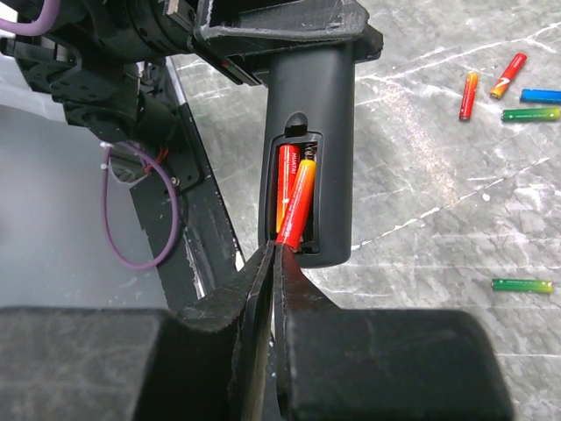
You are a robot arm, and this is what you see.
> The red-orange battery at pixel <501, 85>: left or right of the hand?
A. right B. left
A
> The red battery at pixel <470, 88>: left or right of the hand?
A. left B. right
B
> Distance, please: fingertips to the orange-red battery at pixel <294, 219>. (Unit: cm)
1.7 cm
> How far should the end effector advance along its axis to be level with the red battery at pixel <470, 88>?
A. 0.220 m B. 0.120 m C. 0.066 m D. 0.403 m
A
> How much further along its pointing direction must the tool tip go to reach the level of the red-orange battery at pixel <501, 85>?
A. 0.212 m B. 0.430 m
A
